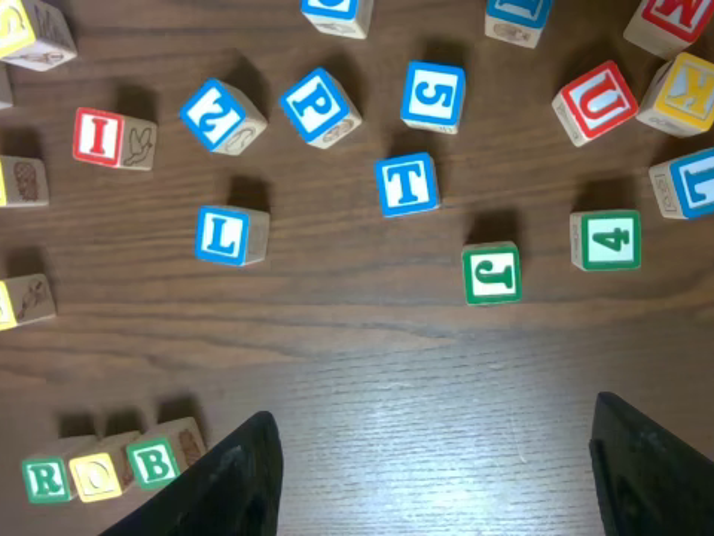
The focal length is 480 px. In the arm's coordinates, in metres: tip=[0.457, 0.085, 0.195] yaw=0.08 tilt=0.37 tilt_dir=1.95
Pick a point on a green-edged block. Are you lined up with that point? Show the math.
Green-edged block: at (48, 484)
Where the gripper would land: (460, 298)
Gap right in the picture ≈ -0.262 m
Gap up in the picture ≈ -0.124 m
Picture right, in the arm's axes = (cos(yaw), sin(yaw)) = (cos(0.08), sin(0.08)) = (0.997, 0.080)
Picture up, in the arm's axes = (-sin(yaw), cos(yaw)) = (-0.080, 0.997)
Move = gap right * picture right + gap up * picture up = -0.262 * (0.997, 0.080) + (-0.124) * (-0.080, 0.997) = (-0.251, -0.145) m
Target = tip + move = (0.457, 0.085) + (-0.251, -0.145) = (0.206, -0.060) m
Distance to move = sqrt((-0.251)^2 + (-0.145)^2) = 0.290 m
Lined up (within 0.02 m)? 0.290 >= 0.02, so no
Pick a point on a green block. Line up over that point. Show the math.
Green block: at (491, 259)
Where the gripper would land: (460, 298)
Gap right in the picture ≈ 0.017 m
Gap up in the picture ≈ 0.026 m
Picture right, in the arm's axes = (cos(yaw), sin(yaw)) = (cos(0.08), sin(0.08)) = (0.997, 0.080)
Picture up, in the arm's axes = (-sin(yaw), cos(yaw)) = (-0.080, 0.997)
Move = gap right * picture right + gap up * picture up = 0.017 * (0.997, 0.080) + 0.026 * (-0.080, 0.997) = (0.015, 0.027) m
Target = tip + move = (0.457, 0.085) + (0.015, 0.027) = (0.472, 0.112) m
Distance to move = sqrt(0.015^2 + 0.027^2) = 0.031 m
Lined up already (within 0.02 m)? 0.031 >= 0.02, so no
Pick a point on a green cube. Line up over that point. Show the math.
Green cube: at (603, 231)
Where the gripper would land: (460, 298)
Gap right in the picture ≈ 0.075 m
Gap up in the picture ≈ 0.041 m
Picture right, in the arm's axes = (cos(yaw), sin(yaw)) = (cos(0.08), sin(0.08)) = (0.997, 0.080)
Picture up, in the arm's axes = (-sin(yaw), cos(yaw)) = (-0.080, 0.997)
Move = gap right * picture right + gap up * picture up = 0.075 * (0.997, 0.080) + 0.041 * (-0.080, 0.997) = (0.071, 0.047) m
Target = tip + move = (0.457, 0.085) + (0.071, 0.047) = (0.528, 0.132) m
Distance to move = sqrt(0.071^2 + 0.047^2) = 0.085 m
Lined up already (within 0.02 m)? 0.085 >= 0.02, so no
